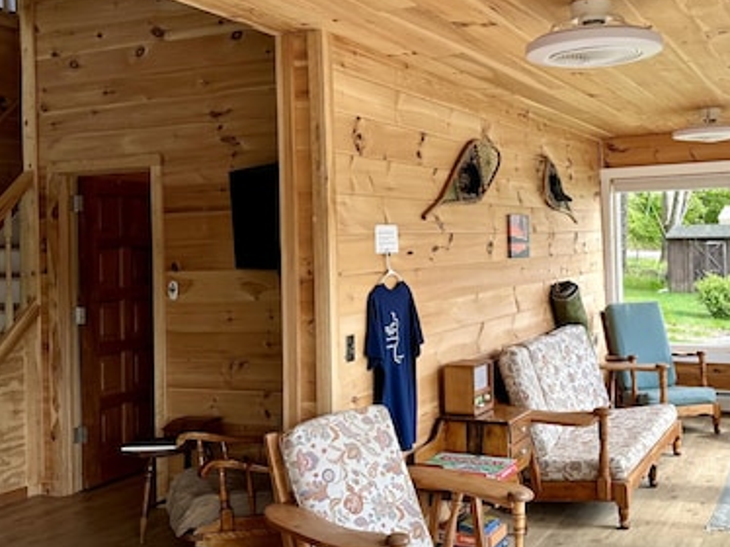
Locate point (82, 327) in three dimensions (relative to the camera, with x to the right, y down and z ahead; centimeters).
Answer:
(-172, 32, 545)

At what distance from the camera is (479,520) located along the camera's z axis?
10.3 feet

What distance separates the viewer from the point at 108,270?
566cm

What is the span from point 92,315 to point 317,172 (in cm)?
272

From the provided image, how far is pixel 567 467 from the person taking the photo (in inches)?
173

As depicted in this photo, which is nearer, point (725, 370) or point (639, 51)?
point (639, 51)

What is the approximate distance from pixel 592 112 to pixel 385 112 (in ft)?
7.82

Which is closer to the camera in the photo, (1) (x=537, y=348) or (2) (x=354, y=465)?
(2) (x=354, y=465)

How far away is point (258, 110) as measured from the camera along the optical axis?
4480mm

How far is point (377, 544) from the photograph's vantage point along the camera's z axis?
2.56 metres

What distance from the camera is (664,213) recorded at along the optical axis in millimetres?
7210

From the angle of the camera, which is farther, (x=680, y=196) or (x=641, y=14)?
(x=680, y=196)

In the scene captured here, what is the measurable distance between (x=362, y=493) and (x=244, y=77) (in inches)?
93.3

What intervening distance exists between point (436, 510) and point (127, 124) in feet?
9.43

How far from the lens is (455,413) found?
429cm

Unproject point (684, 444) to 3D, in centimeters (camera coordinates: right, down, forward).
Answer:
(228, 122, 592)

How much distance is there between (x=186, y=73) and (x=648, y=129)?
12.8 ft

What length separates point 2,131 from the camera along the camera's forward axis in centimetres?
737

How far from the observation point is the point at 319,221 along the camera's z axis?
335cm

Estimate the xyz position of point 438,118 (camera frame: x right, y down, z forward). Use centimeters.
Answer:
(38, -80, 433)

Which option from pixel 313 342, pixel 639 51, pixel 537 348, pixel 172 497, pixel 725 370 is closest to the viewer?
pixel 639 51

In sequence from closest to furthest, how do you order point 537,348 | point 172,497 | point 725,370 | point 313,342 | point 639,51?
point 639,51, point 313,342, point 172,497, point 537,348, point 725,370

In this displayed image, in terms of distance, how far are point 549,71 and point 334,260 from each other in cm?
160
